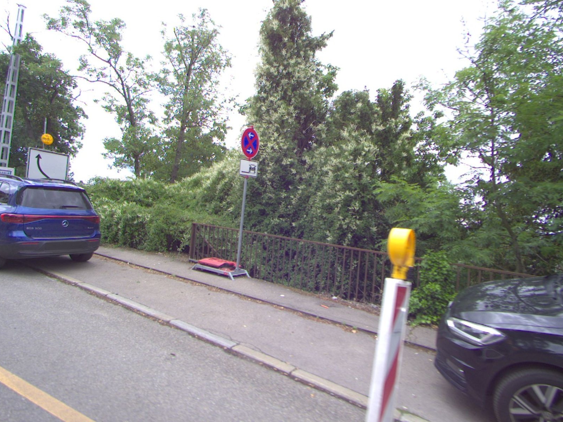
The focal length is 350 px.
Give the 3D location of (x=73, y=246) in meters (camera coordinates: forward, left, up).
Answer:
(6.52, 3.92, -0.65)

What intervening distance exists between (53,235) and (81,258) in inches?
44.6

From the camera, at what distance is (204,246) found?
27.8 feet

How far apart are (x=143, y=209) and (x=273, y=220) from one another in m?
3.65

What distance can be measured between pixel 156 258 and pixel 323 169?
15.6 ft

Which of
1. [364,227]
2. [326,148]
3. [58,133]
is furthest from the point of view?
[58,133]

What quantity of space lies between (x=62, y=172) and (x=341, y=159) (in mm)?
9854

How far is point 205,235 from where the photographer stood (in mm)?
8186

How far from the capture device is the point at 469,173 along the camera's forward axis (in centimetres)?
629

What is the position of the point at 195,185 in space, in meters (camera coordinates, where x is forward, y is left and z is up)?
(13.31, 3.30, 0.94)

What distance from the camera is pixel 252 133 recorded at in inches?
278

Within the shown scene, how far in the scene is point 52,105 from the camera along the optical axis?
16762mm

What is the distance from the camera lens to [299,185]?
32.3 ft

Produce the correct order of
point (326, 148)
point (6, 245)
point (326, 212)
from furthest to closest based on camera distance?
point (326, 148) > point (326, 212) > point (6, 245)

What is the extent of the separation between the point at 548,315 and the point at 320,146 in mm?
8595

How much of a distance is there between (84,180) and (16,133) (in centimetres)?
949

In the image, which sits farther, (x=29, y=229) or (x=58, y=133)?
(x=58, y=133)

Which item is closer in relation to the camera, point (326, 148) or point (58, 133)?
point (326, 148)

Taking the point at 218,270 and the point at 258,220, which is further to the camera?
the point at 258,220

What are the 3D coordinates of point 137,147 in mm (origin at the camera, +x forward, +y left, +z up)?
(15513, 6410, 2728)

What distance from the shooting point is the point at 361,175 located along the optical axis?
8482 mm

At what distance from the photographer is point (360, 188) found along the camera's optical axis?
8178mm

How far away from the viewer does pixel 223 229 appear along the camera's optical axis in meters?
7.96
